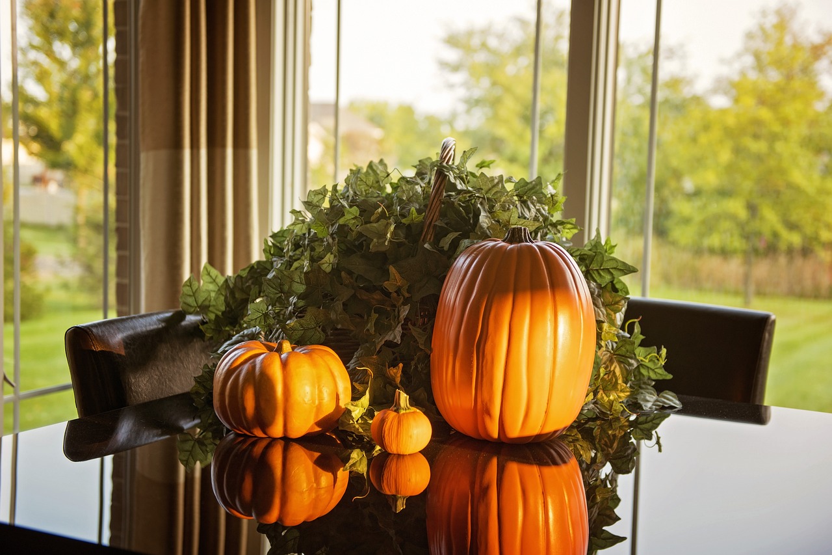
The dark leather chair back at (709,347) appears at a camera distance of 221 cm.
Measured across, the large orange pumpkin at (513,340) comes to 24 cm.
